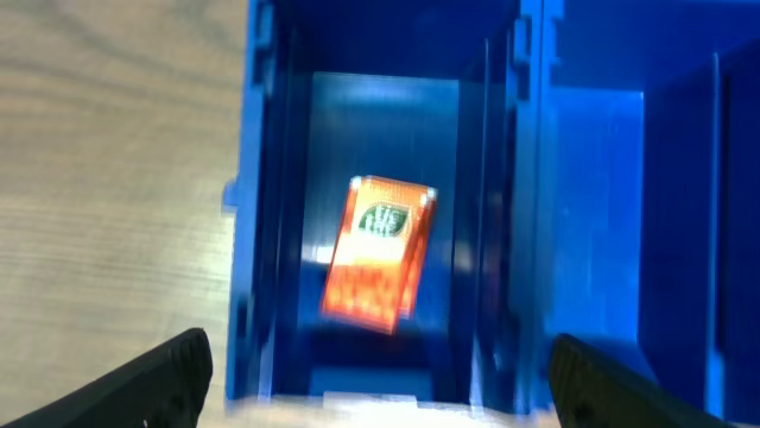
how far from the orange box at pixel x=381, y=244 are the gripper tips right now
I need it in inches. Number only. 2.7
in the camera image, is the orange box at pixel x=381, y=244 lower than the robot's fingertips no
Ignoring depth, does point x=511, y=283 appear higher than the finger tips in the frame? yes
